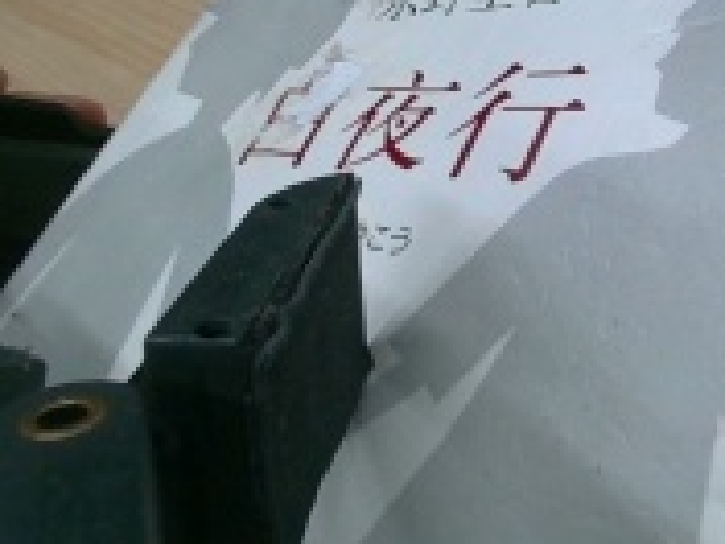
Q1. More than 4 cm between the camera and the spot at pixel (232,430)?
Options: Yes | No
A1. Yes

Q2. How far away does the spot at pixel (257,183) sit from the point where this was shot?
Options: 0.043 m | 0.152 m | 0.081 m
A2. 0.152 m

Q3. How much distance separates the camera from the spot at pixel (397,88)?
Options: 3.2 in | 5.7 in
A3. 5.7 in

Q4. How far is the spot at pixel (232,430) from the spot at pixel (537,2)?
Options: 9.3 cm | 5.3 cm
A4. 9.3 cm

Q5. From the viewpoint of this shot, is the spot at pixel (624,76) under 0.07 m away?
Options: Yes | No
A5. No

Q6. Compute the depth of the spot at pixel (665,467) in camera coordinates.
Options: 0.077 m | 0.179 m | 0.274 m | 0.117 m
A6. 0.077 m

